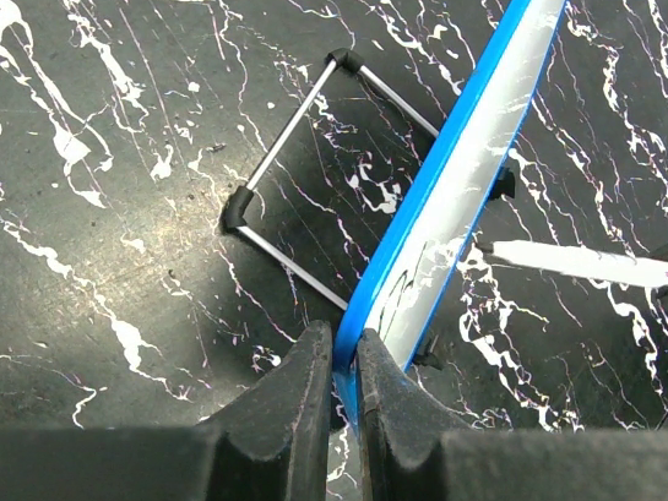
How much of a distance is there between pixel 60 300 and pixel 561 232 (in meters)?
0.377

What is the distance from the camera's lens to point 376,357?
113 mm

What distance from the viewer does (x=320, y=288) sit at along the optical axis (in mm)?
338

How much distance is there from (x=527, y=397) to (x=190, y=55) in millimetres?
339

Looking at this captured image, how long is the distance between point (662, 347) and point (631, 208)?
0.133 m

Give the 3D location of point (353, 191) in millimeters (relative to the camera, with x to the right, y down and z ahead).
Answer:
(14, -40, 362)

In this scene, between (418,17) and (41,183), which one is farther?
(418,17)

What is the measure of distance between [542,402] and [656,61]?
1.265ft

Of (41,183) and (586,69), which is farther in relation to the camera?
(586,69)

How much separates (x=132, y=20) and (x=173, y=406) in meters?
0.223

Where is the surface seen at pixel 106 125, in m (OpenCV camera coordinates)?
(-0.126, -0.069, 0.300)

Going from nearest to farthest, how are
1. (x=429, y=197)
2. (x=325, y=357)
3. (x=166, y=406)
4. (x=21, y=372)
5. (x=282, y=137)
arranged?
(x=325, y=357)
(x=429, y=197)
(x=21, y=372)
(x=166, y=406)
(x=282, y=137)

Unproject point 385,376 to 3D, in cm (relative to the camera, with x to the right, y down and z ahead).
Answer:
(1.0, 2.4, 10.0)

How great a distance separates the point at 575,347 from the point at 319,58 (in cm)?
30.6

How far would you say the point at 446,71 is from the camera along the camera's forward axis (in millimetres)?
415

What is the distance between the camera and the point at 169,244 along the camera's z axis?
0.998ft

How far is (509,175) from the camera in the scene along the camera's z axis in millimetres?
409

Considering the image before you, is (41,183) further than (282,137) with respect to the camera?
No

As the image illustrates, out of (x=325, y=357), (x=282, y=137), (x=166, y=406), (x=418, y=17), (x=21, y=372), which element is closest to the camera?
(x=325, y=357)

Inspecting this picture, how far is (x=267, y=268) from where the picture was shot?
1.072 ft

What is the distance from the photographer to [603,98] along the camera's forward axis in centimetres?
49.7

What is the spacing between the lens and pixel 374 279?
13.4cm

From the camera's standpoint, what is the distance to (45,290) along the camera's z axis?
0.274m
